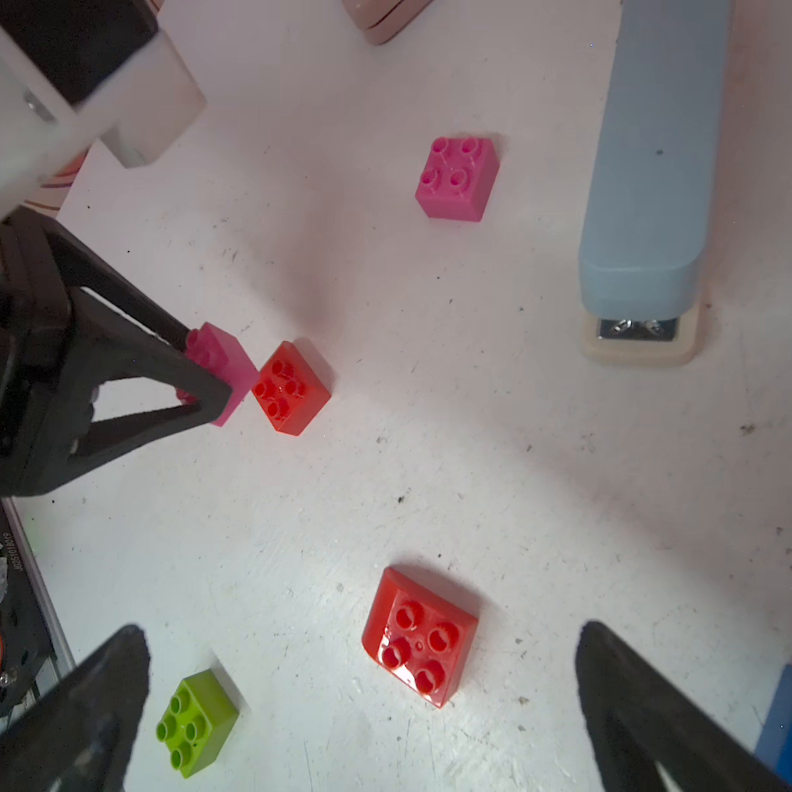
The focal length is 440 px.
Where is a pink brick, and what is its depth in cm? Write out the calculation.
Location: (462, 163)
Edge pixels: (425, 166), (491, 188)
Apparent span = √((491 - 425)² + (188 - 166)²) = 70 px
Physical span ≈ 3.5 cm
Distance from the camera = focal length · physical span / apparent span = 440 · 3.5 / 70 = 22.0 cm
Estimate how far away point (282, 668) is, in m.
0.238
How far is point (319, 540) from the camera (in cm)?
24.3
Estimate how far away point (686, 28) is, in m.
0.148
